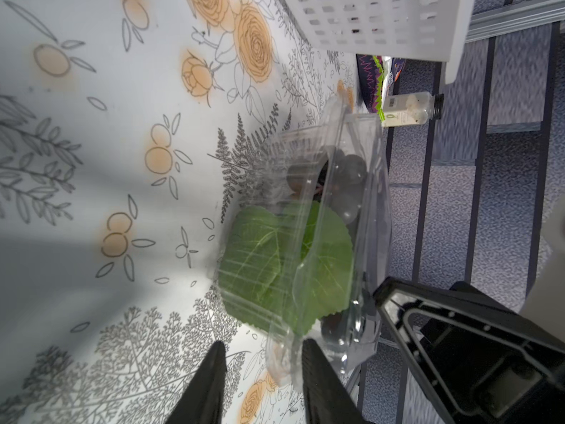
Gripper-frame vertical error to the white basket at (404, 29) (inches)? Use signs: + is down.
-4.5

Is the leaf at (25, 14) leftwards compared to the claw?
yes

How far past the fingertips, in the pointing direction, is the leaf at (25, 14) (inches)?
0.8

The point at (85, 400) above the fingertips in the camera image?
no

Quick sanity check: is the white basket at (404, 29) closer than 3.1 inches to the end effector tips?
no

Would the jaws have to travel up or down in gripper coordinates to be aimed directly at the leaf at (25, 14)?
up

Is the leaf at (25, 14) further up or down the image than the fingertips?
up

